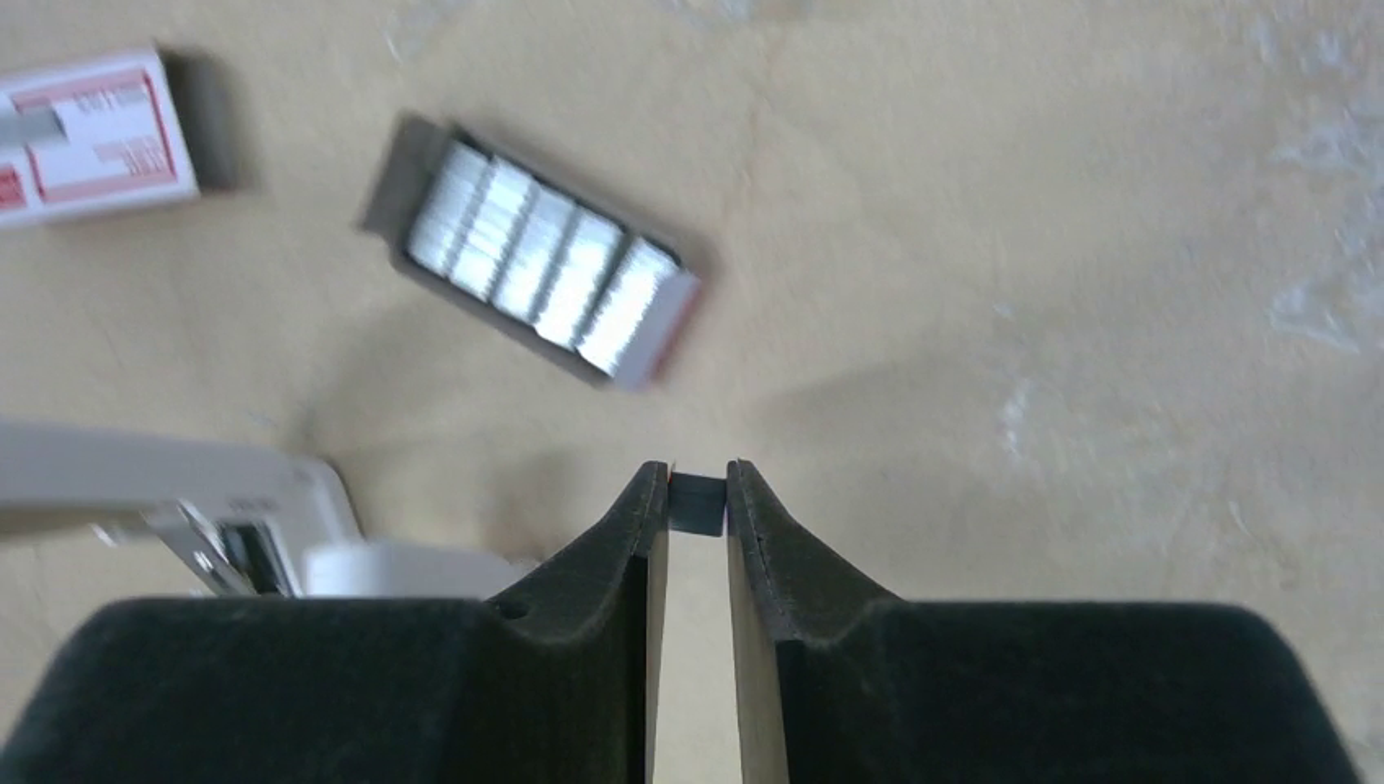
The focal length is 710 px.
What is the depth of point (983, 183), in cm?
17.9
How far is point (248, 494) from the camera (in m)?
0.178
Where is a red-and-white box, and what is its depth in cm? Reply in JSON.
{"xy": [108, 164], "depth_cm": 18.8}
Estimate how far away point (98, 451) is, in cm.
14.4
